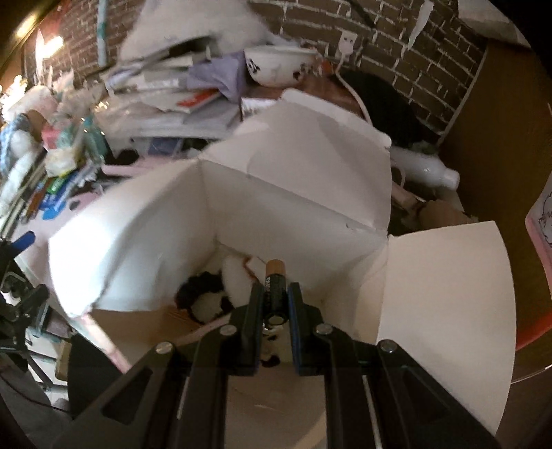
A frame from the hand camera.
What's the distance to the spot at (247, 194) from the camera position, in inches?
Approximately 6.0 in.
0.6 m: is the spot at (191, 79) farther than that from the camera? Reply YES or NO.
NO.
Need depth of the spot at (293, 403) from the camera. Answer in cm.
Its depth is about 17.1 cm.
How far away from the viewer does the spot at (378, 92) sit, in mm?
About 261 mm from the camera.
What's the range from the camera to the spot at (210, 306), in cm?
Somewhere near 20.7 cm.
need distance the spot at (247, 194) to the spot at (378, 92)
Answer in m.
Approximately 0.300 m.
